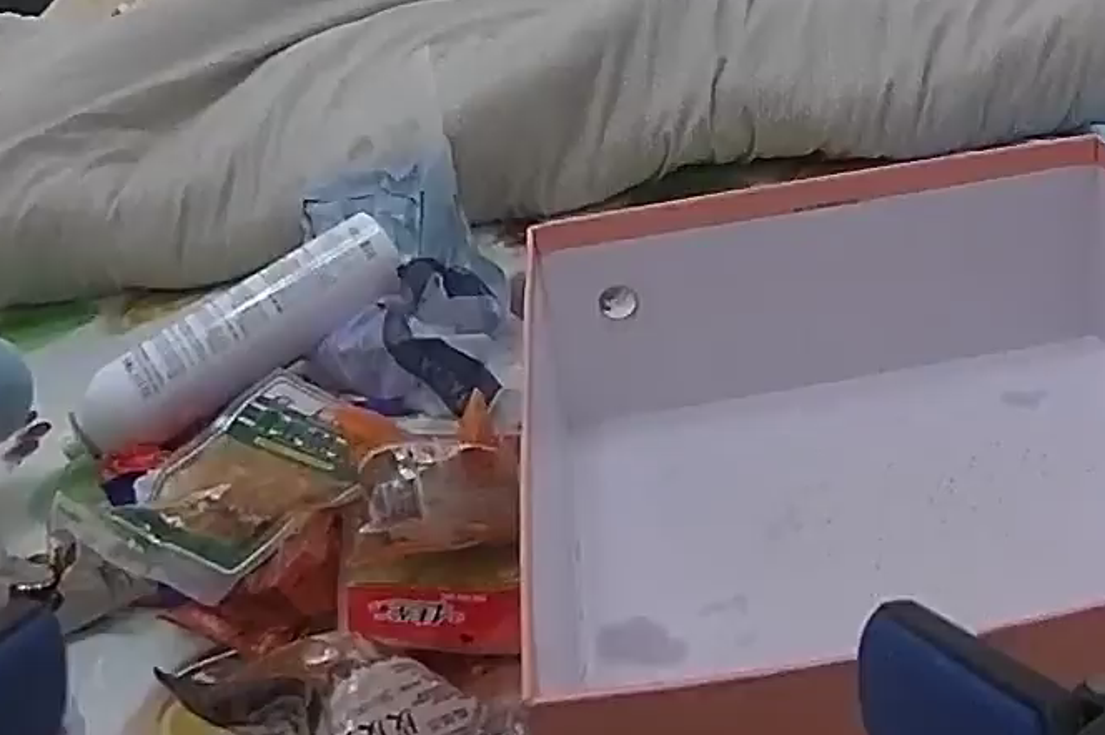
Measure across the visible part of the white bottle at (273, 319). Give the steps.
True size ≈ 21.6 cm
Opposite edges: (79, 431), (395, 250)
Size in pixels = √((395 − 79)² + (431 − 250)²) = 364 px
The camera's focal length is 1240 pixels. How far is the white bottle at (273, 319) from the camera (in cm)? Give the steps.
Distance from the camera = focal length × true size / size in pixels = 1240 × 21.6 / 364 = 73.6 cm
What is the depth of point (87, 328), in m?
0.908
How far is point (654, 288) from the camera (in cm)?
62.2
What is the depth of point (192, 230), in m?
0.894
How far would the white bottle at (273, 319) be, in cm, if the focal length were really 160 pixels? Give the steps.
Distance from the camera = focal length × true size / size in pixels = 160 × 21.6 / 364 = 9.5 cm
